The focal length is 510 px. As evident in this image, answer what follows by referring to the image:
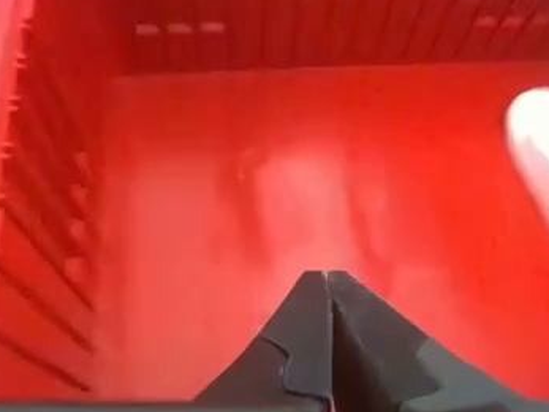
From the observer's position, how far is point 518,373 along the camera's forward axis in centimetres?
43.9

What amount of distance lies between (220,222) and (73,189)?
0.14 m

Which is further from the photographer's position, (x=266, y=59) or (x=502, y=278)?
(x=266, y=59)

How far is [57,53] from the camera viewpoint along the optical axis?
1.245 feet

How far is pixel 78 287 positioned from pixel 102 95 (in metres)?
0.21

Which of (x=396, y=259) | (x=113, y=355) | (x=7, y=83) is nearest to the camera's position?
(x=7, y=83)

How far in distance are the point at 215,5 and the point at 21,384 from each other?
1.214 feet

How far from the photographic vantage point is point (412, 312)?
459 millimetres

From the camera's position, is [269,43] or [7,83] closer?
[7,83]

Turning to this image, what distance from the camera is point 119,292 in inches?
17.43

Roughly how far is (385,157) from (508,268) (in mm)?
162

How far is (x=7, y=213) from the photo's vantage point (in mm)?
273

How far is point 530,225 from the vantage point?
0.51 m

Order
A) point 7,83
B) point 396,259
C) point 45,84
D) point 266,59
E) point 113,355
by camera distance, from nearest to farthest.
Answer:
1. point 7,83
2. point 45,84
3. point 113,355
4. point 396,259
5. point 266,59

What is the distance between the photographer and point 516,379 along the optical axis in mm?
436

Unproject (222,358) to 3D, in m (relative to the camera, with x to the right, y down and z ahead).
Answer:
(-0.043, 0.126, 0.423)

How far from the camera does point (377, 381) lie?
66 millimetres

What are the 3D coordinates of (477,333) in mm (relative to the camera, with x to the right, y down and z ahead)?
(180, 114, 454)

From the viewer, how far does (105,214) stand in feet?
1.56

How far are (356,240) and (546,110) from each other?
0.816 ft

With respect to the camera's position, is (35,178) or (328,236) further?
(328,236)

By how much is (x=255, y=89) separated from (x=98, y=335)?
296 millimetres

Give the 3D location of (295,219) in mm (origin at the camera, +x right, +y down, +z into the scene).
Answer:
(20, 13, 493)
